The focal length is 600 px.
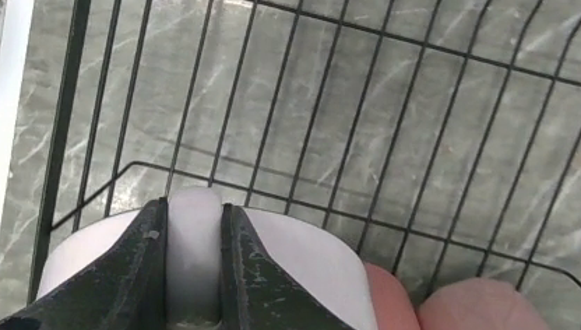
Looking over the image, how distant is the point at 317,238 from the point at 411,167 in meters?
0.25

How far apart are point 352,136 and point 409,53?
6.4 centimetres

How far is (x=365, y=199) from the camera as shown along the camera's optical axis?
0.42 m

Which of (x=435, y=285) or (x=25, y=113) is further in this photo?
(x=435, y=285)

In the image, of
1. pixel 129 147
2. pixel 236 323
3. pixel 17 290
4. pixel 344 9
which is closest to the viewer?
pixel 236 323

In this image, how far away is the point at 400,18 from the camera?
1.262 ft

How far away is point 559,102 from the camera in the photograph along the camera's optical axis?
15.70 inches

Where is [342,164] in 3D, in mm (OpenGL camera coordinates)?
(34, 1, -409)

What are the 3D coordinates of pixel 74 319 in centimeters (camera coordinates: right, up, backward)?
(-2.8, -2.0, -7.6)

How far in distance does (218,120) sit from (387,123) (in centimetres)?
11.1

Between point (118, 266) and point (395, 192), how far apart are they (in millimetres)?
333

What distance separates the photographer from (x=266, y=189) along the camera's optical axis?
1.363 feet

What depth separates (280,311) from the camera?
3.29 inches

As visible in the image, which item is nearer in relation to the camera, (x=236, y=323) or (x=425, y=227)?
(x=236, y=323)

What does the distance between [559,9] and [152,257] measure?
1.160 feet

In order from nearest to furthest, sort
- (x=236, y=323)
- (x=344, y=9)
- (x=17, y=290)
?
(x=236, y=323) < (x=344, y=9) < (x=17, y=290)

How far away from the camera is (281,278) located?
0.10 m

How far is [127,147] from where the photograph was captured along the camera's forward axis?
1.339ft

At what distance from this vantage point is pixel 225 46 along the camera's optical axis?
1.277 feet

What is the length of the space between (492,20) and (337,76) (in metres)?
0.10

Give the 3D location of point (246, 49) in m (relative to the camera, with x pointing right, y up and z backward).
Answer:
(-0.029, 0.075, -0.390)

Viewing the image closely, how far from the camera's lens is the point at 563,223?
42.1 centimetres
